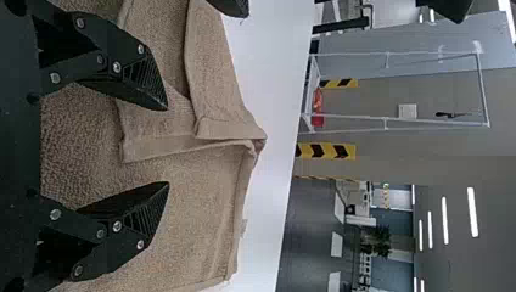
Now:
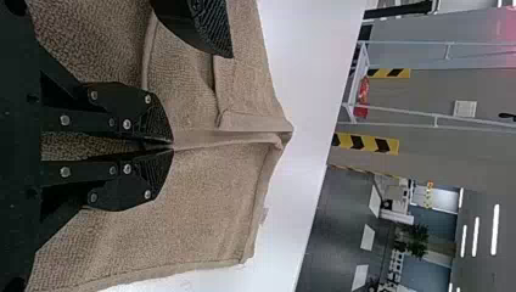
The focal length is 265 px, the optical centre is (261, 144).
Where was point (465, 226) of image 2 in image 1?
[420, 221]
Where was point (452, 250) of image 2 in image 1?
[412, 245]
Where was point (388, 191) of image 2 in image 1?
[350, 197]
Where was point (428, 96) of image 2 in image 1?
[376, 102]
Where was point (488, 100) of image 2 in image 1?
[426, 102]
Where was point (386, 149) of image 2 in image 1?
[344, 154]
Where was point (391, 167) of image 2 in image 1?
[350, 171]
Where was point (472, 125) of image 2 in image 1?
[416, 125]
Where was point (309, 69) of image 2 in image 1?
[268, 71]
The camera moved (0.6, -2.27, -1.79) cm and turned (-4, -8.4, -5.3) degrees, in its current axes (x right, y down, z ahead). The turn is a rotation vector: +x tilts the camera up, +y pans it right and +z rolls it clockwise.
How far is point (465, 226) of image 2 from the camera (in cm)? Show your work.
In image 1: (420, 221)
Lens distortion: small
Without the rotation = (420, 221) rotated by (4, 8.4, 5.3) degrees = (466, 226)
Shift in x = 466 - 465 = 1 px, too small to triangulate
Depth by eye ~ 1006.8 cm
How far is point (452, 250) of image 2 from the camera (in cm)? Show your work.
In image 1: (412, 245)
Lens distortion: small
Without the rotation = (412, 245) rotated by (4, 8.4, 5.3) degrees = (453, 249)
Shift in x = 453 - 452 = 1 px, too small to triangulate
Depth by eye ~ 1170.2 cm
